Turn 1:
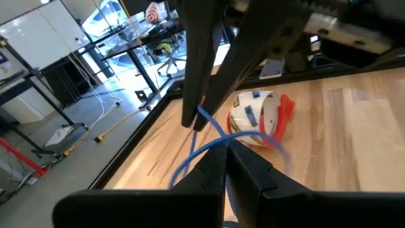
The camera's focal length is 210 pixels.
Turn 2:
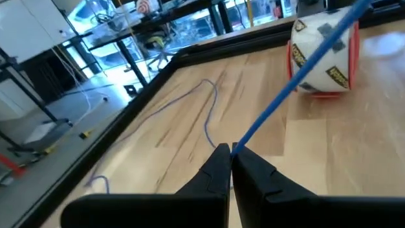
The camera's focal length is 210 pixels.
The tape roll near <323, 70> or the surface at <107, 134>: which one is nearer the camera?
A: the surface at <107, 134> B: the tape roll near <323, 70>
B
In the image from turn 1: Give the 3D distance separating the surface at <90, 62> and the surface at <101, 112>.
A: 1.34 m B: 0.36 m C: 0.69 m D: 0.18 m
A
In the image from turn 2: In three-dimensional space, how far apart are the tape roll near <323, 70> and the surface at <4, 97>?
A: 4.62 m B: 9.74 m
A
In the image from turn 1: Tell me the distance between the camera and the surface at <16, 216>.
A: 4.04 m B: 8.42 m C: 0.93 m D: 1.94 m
D
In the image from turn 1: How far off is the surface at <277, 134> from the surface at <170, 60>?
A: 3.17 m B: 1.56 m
A
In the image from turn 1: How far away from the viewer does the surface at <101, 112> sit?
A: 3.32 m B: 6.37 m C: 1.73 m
A
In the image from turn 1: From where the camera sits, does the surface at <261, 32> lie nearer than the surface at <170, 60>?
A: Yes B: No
A
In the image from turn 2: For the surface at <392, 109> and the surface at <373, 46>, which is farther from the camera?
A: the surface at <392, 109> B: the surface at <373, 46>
B
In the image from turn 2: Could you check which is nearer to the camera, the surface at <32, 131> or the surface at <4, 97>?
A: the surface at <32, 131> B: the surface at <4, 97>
A
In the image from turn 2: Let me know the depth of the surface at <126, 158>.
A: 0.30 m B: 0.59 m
A
